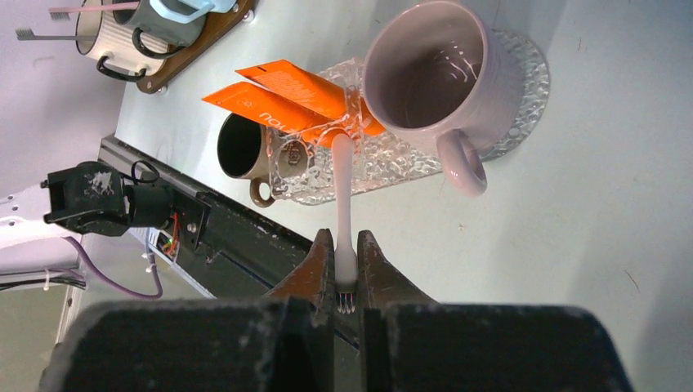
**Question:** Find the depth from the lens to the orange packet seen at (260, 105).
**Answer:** 10.3 in.

